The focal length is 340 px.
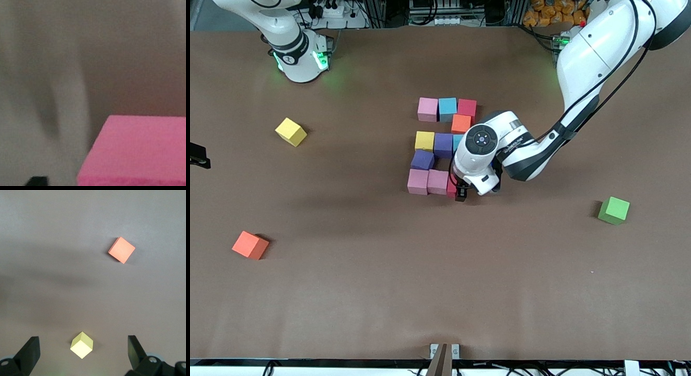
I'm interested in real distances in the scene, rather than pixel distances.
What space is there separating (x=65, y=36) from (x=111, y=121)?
0.047m

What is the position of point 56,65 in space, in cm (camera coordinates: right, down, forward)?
(-1.8, -1.4, 18.0)

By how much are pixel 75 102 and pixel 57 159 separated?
0.117 feet

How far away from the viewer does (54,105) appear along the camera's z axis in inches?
7.38

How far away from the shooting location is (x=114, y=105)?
17.8cm

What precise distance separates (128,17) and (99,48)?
2.2cm

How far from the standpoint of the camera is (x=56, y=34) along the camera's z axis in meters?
0.174

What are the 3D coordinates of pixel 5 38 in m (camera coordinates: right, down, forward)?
(-0.043, -0.028, 0.182)

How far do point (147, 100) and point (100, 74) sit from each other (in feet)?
0.090

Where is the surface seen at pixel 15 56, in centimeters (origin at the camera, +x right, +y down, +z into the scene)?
(-3.9, -1.9, 18.4)

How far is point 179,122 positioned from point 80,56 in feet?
0.194

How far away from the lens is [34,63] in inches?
7.19

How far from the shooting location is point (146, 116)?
17.4 cm

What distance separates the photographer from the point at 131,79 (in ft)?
0.561

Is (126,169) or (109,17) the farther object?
(109,17)

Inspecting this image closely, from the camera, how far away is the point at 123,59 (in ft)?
0.554

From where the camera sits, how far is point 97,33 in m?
0.168

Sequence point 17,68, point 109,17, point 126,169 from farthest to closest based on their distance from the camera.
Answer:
point 17,68 > point 109,17 > point 126,169

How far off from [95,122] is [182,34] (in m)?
0.065

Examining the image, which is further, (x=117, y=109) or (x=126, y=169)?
(x=117, y=109)

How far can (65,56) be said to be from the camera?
0.177 metres

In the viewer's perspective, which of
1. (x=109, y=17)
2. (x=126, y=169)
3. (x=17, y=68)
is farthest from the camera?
(x=17, y=68)
